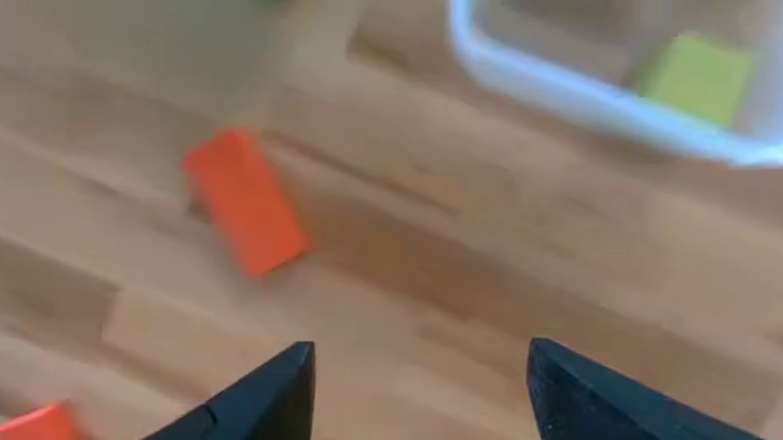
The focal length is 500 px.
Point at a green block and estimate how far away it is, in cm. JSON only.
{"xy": [696, 81], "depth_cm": 21.1}
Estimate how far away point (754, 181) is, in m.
0.216
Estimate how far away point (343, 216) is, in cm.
22.7
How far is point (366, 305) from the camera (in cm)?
23.2
